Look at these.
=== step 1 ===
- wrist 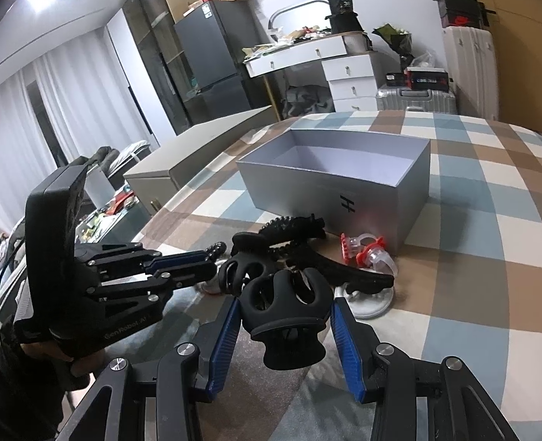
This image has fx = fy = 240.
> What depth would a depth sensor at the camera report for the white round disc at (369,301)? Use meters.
0.147
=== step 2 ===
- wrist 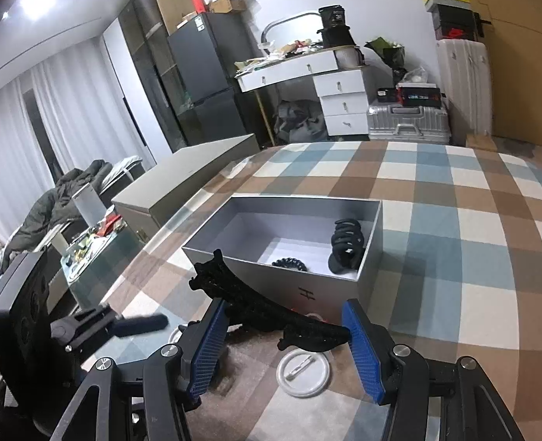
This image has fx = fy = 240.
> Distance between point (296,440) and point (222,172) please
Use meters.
0.537
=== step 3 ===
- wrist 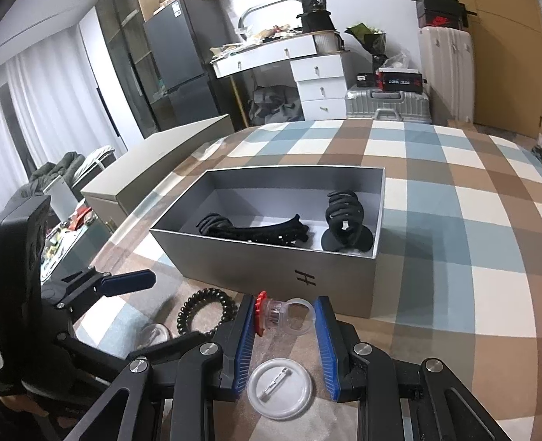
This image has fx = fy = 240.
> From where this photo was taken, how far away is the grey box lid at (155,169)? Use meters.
0.442
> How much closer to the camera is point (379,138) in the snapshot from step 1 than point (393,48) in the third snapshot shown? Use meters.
1.033
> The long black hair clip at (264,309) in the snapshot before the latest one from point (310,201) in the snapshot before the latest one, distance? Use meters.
0.153
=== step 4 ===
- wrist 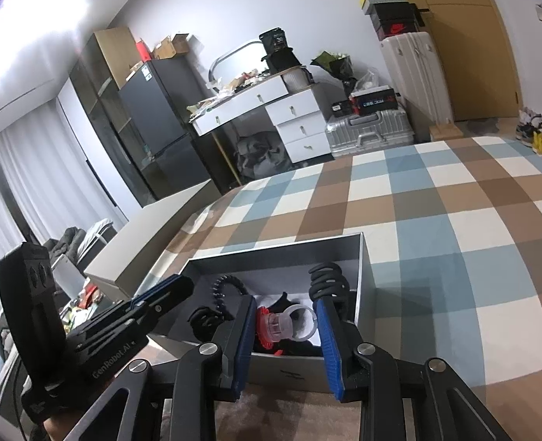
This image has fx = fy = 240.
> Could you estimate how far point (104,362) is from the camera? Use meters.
0.091
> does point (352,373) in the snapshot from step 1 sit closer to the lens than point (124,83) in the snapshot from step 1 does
yes
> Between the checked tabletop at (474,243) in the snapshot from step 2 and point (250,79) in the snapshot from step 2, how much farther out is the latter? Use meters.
1.457
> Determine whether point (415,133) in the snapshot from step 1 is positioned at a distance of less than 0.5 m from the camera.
yes
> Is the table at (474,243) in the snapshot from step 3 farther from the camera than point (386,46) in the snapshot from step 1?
no
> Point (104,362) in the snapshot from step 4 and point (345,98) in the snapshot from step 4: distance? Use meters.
1.987
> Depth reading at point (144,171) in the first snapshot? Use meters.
0.550
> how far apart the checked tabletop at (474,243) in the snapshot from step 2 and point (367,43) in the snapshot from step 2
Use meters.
1.717
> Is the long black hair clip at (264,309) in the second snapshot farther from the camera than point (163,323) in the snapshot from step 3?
no
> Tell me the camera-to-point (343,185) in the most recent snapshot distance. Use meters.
0.371
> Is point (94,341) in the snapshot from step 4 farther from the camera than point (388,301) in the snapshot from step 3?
no
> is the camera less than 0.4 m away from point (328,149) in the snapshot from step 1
yes
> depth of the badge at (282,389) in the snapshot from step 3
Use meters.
0.123
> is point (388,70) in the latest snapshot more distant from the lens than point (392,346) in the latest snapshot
yes
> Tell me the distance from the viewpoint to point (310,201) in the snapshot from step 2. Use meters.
0.245
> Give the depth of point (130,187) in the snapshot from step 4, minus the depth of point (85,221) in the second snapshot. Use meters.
1.484
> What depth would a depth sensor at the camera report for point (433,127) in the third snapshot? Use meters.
0.369
